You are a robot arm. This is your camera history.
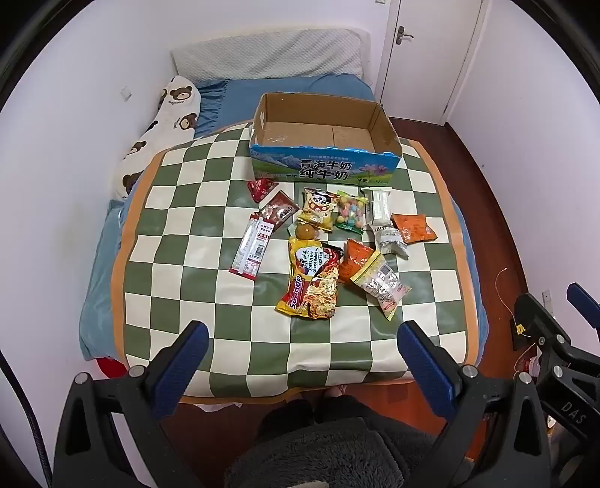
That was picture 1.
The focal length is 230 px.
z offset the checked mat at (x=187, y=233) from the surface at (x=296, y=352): 6.8cm.
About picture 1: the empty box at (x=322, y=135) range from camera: 59.1cm.
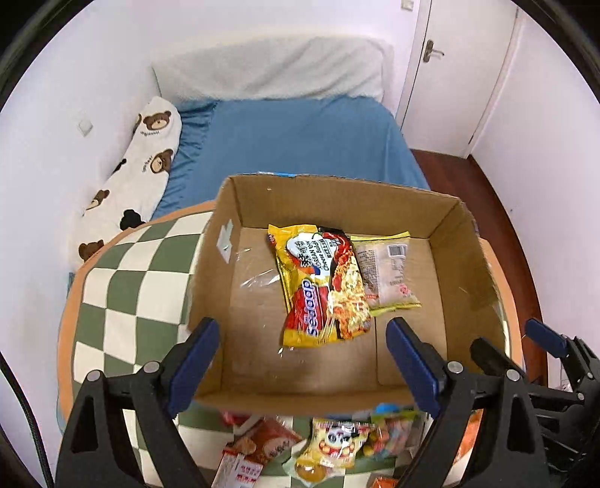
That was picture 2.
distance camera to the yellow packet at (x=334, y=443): 20.9cm.
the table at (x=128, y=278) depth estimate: 28.8cm.
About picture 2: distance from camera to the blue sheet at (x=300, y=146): 95.2cm.
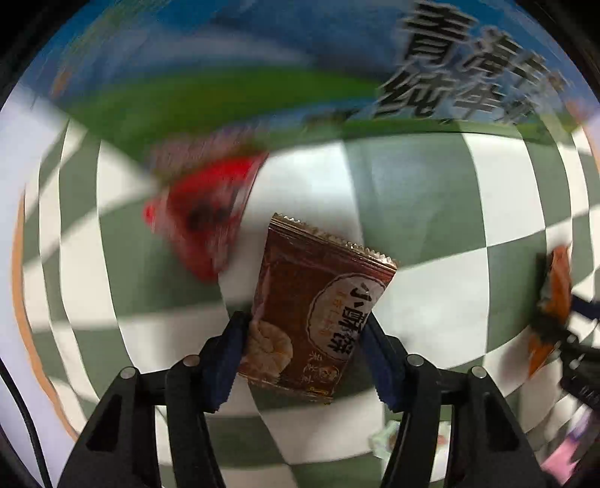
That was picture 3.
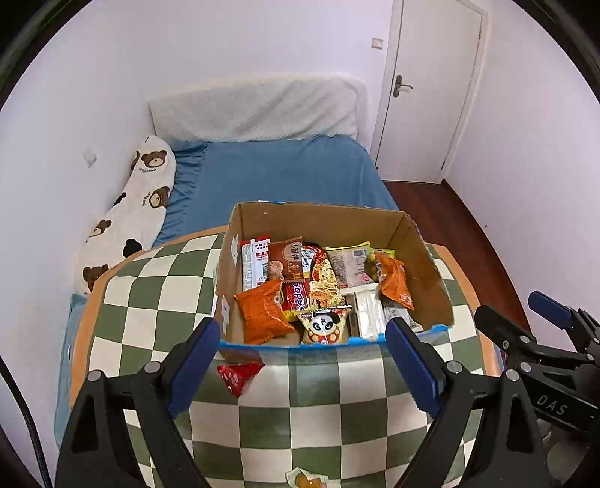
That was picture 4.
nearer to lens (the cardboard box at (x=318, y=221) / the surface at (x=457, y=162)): The cardboard box at (x=318, y=221).
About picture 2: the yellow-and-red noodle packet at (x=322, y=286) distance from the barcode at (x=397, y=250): 11.5cm.
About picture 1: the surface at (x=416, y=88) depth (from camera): 151.6cm.
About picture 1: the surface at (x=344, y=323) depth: 42.9cm.
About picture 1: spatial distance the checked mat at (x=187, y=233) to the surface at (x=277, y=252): 21.2cm.
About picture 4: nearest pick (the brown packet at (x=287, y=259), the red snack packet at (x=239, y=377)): The red snack packet.
